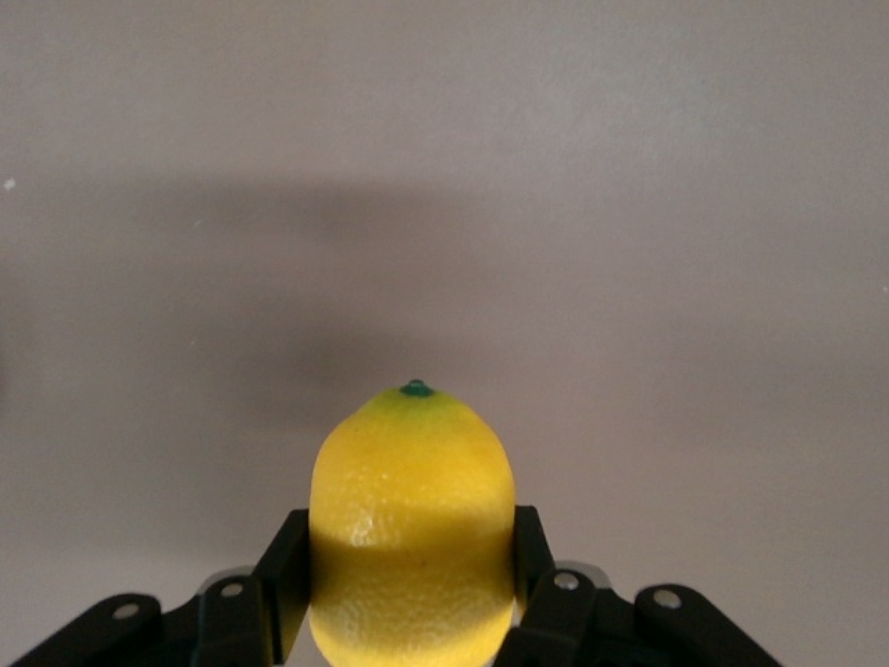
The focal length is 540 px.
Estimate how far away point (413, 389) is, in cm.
15.5
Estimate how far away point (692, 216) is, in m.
0.319
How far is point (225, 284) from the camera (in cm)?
34.3
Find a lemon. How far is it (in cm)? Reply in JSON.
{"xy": [411, 500], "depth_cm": 12.8}
